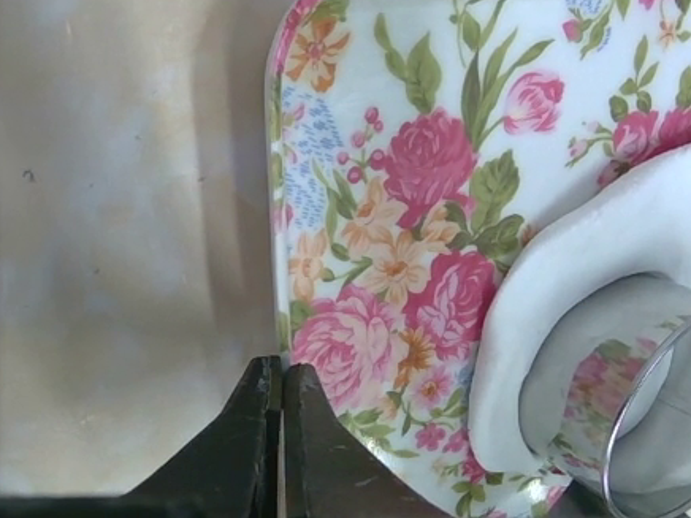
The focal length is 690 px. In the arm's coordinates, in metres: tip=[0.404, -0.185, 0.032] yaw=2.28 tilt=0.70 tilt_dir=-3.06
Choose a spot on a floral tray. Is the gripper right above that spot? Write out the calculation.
Floral tray: at (490, 72)
Spot straight below the gripper: (258, 362)
Error right in the image ≈ 0.058 m
Error up in the image ≈ 0.063 m
Image right, in the arm's axes = (cos(yaw), sin(yaw)) = (cos(2.28), sin(2.28)) = (-0.651, 0.759)
Image up, in the arm's axes = (-sin(yaw), cos(yaw)) = (-0.759, -0.651)
Move = error right × image right + error up × image up = 0.058 × (-0.651, 0.759) + 0.063 × (-0.759, -0.651) = (-0.086, 0.003) m
Goal = tip + move = (0.404, -0.185) + (-0.086, 0.003) = (0.318, -0.182) m
Distance to move = √((-0.086)² + 0.003²) = 0.086 m
Lined up (within 0.02 m)? 0.086 ≥ 0.02, so no
